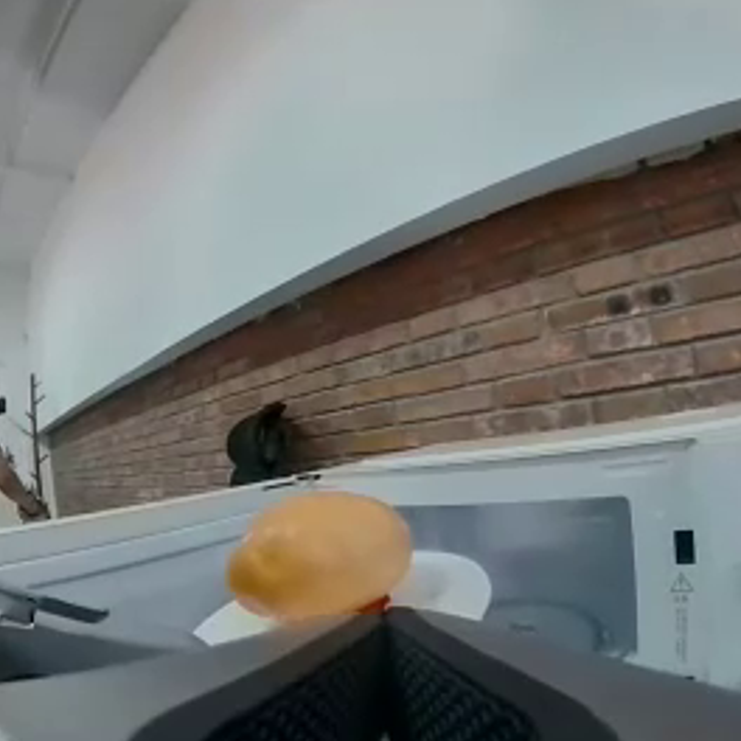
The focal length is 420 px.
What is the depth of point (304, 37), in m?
0.922
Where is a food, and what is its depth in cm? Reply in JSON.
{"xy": [321, 554], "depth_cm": 18.8}
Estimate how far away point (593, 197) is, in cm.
67.6
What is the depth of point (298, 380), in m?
1.146
